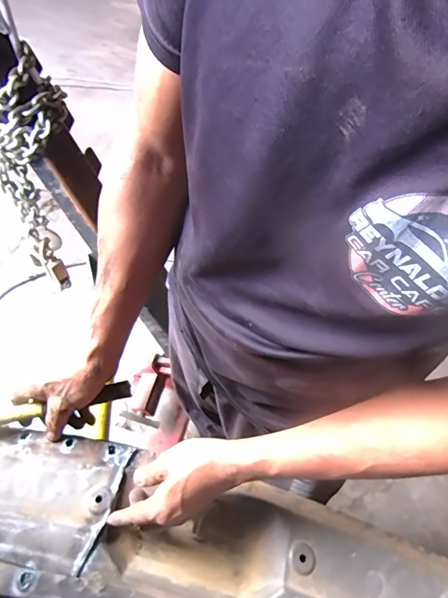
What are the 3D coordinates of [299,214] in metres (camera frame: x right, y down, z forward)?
(0.049, -0.055, 0.242)

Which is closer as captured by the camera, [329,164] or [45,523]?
[329,164]

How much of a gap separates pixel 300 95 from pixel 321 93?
0.034 feet

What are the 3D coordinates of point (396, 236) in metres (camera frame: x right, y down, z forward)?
(0.094, -0.034, 0.204)

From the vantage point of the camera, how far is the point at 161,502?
38.7cm

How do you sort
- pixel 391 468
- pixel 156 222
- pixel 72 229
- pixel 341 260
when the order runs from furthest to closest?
pixel 72 229 → pixel 156 222 → pixel 391 468 → pixel 341 260

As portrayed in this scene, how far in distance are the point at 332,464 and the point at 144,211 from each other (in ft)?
1.006

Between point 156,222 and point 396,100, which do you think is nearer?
point 396,100

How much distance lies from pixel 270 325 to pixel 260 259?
0.066m

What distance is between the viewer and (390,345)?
0.266m

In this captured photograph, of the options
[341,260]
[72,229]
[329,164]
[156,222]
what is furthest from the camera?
[72,229]

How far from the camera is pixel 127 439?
43.39 inches

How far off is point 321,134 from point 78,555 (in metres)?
0.471

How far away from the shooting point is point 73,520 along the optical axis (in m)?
0.434

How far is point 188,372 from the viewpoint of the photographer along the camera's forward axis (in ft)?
2.268

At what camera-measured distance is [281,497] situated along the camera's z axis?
46.7 centimetres

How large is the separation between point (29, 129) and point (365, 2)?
775 mm

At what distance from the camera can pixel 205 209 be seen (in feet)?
0.929

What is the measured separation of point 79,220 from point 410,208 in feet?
2.703

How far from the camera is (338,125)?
0.644ft

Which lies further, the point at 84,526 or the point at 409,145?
the point at 84,526

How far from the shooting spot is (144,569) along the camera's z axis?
0.432 meters

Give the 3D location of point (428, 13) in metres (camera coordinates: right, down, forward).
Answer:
(0.081, -0.114, 0.149)
